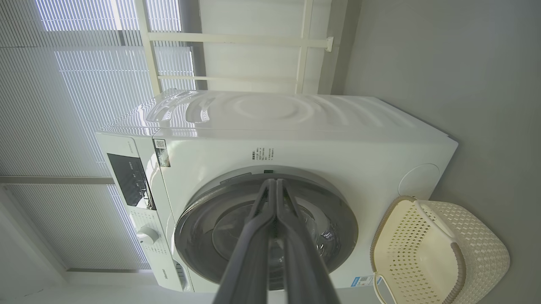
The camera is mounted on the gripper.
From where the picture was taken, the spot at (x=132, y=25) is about 39.3 inches away.
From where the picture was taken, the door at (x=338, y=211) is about 17.9 inches away.
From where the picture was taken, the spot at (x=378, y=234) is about 22.0 inches away.
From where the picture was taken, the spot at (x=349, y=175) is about 18.6 inches away.
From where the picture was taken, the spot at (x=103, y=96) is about 44.8 inches away.
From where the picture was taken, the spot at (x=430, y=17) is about 21.4 inches away.
